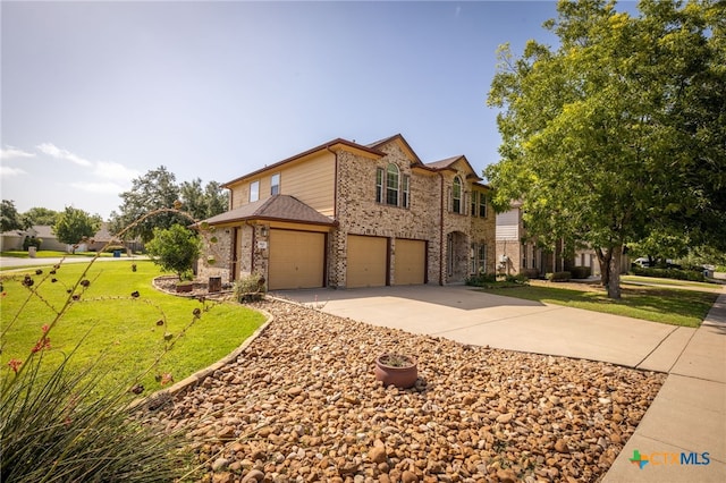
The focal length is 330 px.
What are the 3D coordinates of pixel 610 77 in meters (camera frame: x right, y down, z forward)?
(9.82, -6.50, 13.00)

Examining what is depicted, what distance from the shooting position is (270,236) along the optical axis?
13594 mm

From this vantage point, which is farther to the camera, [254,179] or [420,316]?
[254,179]

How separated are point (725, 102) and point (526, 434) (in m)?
16.2

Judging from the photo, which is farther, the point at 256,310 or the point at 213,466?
the point at 256,310

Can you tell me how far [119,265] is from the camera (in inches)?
1023

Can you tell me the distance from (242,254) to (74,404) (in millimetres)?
12252

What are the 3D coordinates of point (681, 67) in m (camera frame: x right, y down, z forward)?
(11.62, -6.36, 11.98)

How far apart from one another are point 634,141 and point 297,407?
15.1 m

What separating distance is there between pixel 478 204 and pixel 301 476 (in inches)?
843

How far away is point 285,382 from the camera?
4.57 metres

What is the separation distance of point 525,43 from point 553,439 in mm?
21723

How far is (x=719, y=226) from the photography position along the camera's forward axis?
13.1 metres

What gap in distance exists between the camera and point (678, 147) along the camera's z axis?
38.7ft

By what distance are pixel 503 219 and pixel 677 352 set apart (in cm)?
2064

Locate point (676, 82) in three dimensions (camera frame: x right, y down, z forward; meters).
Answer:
(12.01, -6.10, 12.56)

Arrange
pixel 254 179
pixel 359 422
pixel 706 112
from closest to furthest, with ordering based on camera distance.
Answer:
pixel 359 422, pixel 706 112, pixel 254 179

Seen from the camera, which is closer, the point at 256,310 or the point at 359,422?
the point at 359,422

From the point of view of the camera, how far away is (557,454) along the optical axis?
316 centimetres

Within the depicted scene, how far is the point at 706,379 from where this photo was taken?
16.6 feet

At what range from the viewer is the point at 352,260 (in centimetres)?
1545

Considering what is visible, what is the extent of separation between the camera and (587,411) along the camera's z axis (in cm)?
395

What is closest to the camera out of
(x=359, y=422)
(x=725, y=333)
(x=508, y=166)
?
(x=359, y=422)
